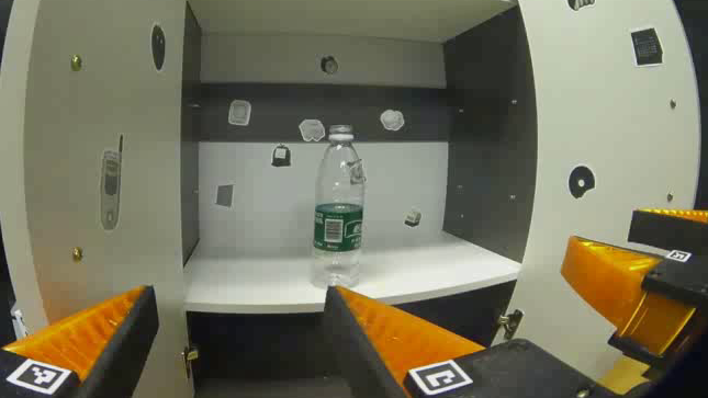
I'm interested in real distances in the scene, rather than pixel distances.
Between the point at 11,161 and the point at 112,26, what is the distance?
0.357 feet

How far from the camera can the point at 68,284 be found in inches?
4.19

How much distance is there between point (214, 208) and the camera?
1.964 ft

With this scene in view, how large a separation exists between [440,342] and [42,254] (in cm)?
14.6

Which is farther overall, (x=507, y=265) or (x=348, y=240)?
(x=507, y=265)

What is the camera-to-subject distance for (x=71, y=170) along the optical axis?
0.11 meters

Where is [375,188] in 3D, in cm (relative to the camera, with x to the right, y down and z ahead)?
(4.3, -2.3, 68.3)

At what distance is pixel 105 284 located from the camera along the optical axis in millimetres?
145

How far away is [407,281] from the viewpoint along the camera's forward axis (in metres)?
0.49

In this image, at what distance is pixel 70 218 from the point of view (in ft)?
0.36

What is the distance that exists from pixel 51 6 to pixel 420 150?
671 millimetres

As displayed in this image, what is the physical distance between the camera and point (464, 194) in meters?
0.67

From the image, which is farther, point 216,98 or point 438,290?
point 216,98

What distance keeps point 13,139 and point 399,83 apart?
66.3cm

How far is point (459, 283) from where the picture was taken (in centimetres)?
46.6

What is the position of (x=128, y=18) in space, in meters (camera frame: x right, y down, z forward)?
(-0.126, -0.119, 0.147)

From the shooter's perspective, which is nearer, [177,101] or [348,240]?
[177,101]

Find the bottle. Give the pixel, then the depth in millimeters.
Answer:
(337, 204), 419 millimeters
